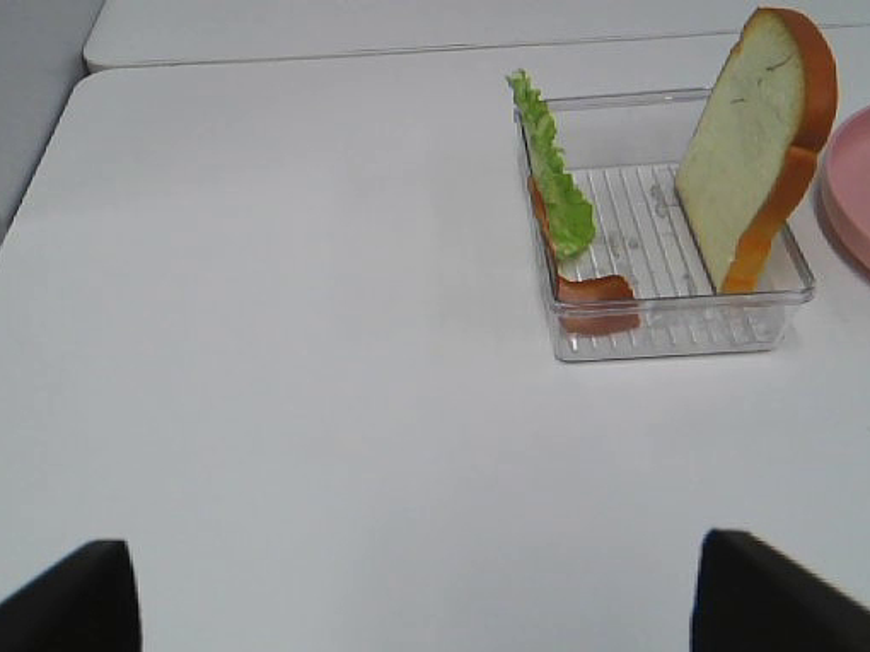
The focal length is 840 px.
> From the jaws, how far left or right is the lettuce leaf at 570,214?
The horizontal offset in the image from the tool tip to the lettuce leaf at 570,214 is 10.1 centimetres right.
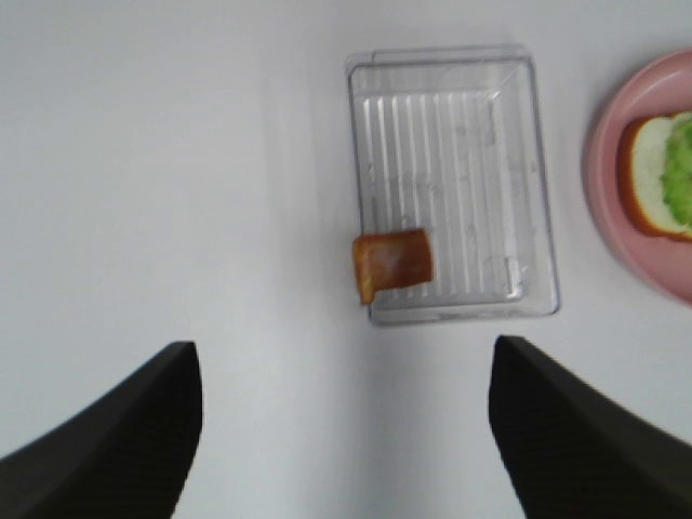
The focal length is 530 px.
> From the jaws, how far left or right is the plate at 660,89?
The horizontal offset in the image from the tool tip to the plate at 660,89 is 25.5 centimetres right.
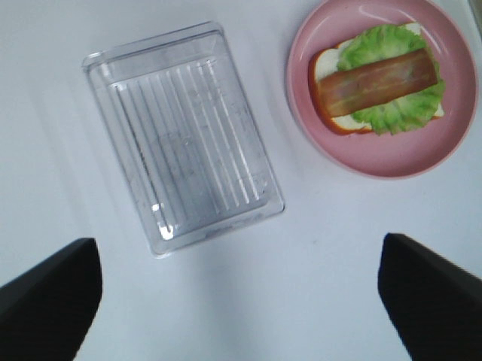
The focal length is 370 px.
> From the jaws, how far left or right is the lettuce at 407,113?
The horizontal offset in the image from the tool tip to the lettuce at 407,113 is 18.1 centimetres right.
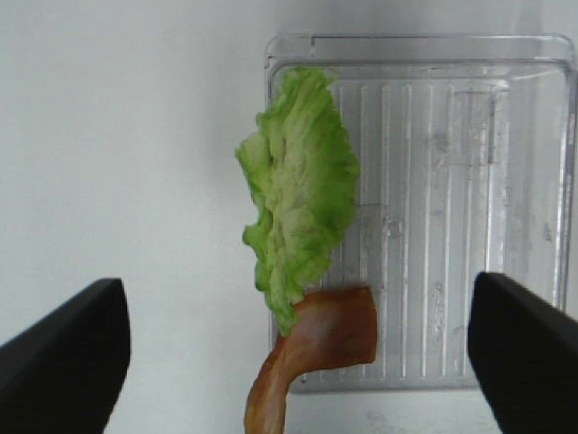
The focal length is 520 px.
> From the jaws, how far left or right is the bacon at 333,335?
The horizontal offset in the image from the tool tip to the bacon at 333,335 is 2.1 centimetres right.
